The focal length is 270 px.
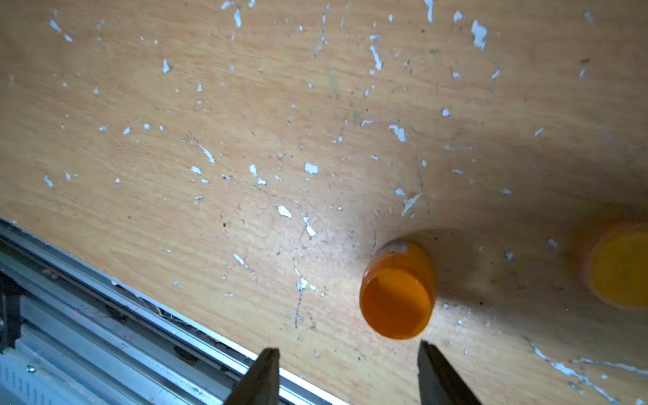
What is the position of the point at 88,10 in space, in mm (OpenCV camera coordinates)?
(-156, -119, 192)

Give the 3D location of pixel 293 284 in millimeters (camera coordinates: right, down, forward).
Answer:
(-18, 47, 163)

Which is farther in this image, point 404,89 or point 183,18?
point 183,18

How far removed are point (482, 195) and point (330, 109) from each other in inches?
3.32

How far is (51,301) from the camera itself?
0.254 m

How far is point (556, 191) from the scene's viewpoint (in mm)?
109

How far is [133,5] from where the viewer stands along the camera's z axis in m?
0.178

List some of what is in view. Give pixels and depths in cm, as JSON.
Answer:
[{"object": "metal rail", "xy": [120, 323], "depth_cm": 23.9}, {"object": "orange lid", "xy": [635, 270], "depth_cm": 9.5}, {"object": "orange paint jar", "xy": [396, 299], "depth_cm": 10.9}]

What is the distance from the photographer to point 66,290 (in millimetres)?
257

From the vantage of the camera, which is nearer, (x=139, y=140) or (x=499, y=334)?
(x=499, y=334)

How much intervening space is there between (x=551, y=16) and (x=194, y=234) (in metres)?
0.216

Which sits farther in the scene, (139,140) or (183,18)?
(139,140)

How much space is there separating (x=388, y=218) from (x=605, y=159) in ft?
0.301

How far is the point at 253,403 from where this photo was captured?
77mm

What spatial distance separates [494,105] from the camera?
0.114 m

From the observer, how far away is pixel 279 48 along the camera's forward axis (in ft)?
0.481

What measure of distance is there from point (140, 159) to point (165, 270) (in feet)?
0.244

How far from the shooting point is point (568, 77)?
10.3 cm
